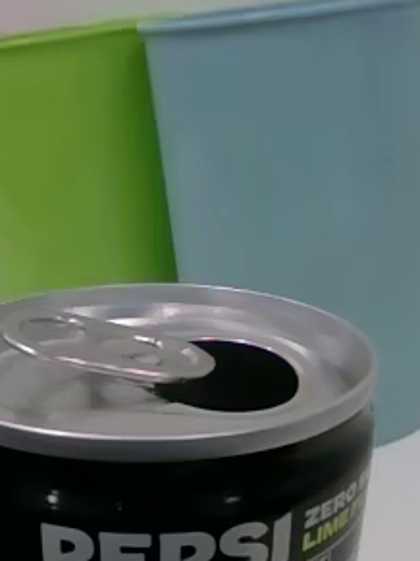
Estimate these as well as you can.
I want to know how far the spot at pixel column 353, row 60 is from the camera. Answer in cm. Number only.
34.0
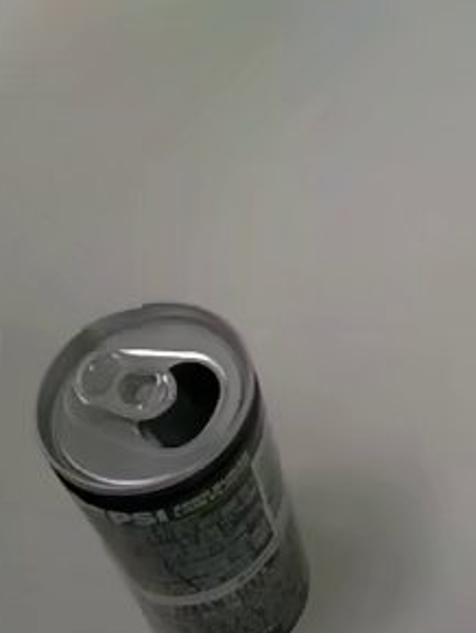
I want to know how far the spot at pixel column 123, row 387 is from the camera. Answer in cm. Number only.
20.5
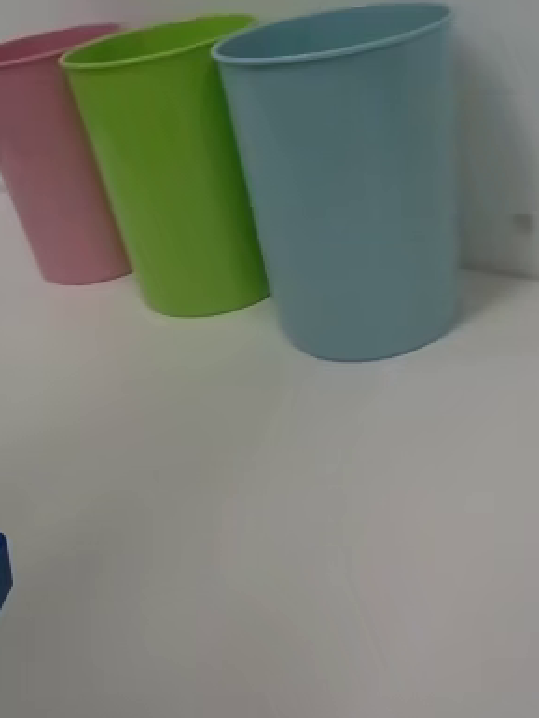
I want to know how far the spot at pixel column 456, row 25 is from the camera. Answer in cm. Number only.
53.1
